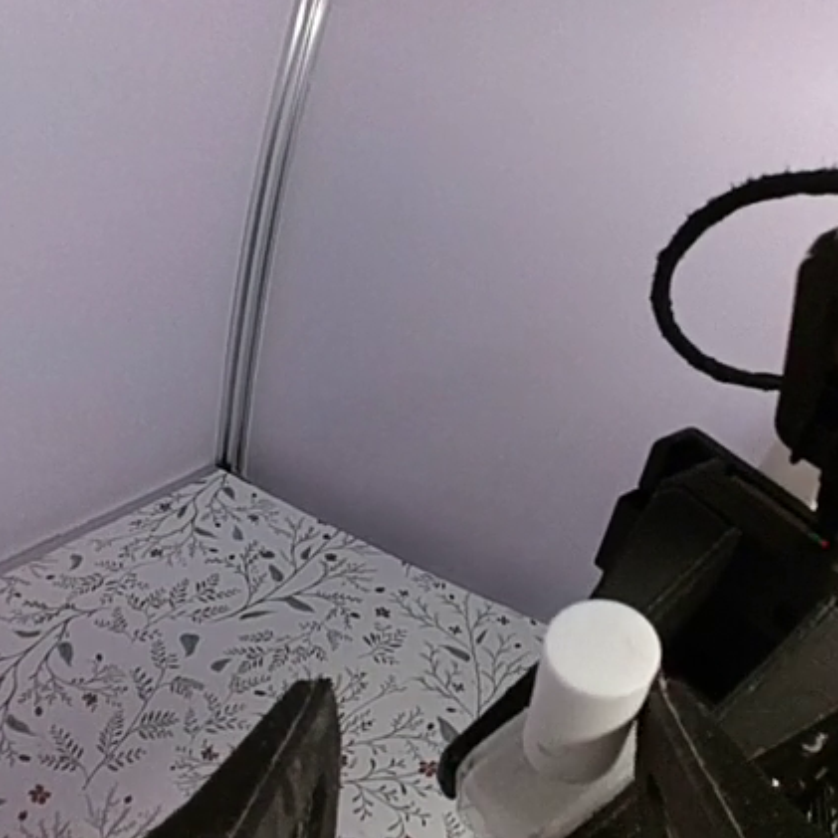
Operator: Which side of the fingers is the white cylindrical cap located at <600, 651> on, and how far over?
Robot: 15 millimetres right
